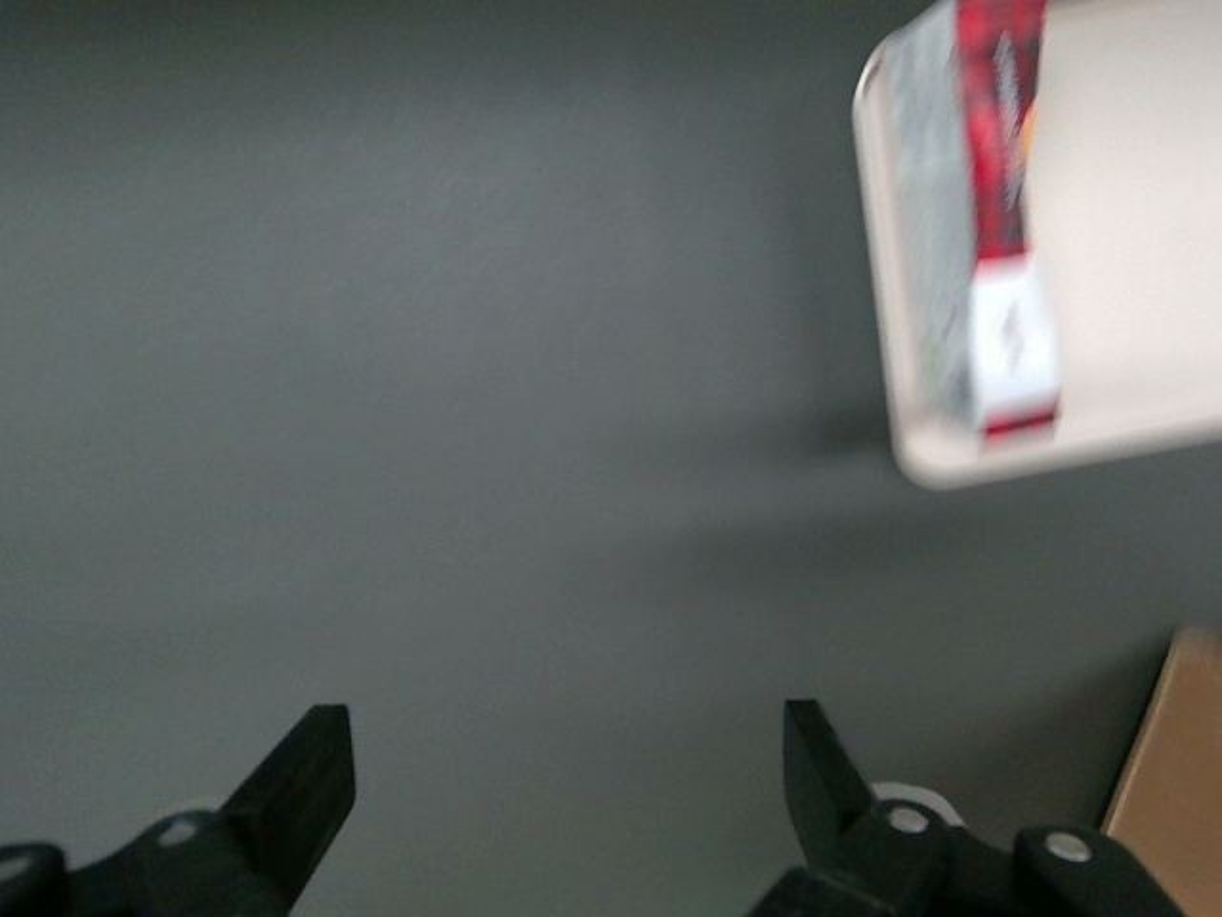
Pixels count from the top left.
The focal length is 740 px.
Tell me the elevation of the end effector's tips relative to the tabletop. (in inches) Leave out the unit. 13
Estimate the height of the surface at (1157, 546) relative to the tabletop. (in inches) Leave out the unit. 0
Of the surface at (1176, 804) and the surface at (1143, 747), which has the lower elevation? surface at (1143, 747)
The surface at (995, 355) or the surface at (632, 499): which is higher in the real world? surface at (995, 355)
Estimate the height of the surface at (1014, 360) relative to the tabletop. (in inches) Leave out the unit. 3
